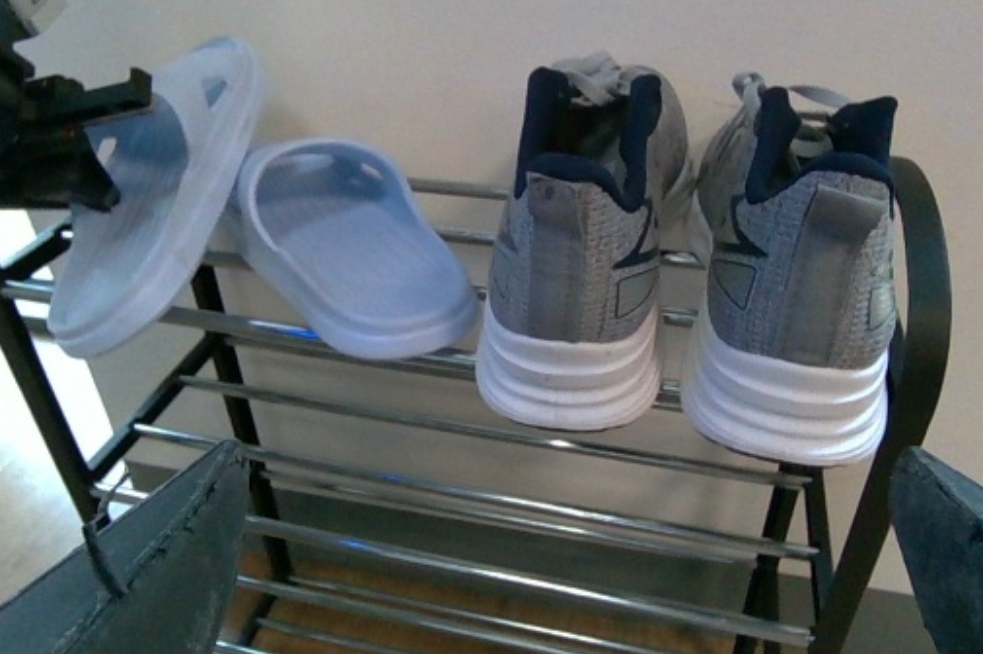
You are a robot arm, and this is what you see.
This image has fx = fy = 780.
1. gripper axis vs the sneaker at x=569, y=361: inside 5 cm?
no
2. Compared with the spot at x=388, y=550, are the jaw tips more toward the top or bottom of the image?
top
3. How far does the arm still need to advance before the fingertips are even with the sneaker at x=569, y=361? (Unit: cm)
18.2 cm
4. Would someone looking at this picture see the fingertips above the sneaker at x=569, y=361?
no
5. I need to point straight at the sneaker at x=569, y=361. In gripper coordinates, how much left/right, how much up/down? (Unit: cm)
1.7 cm right and 11.1 cm down
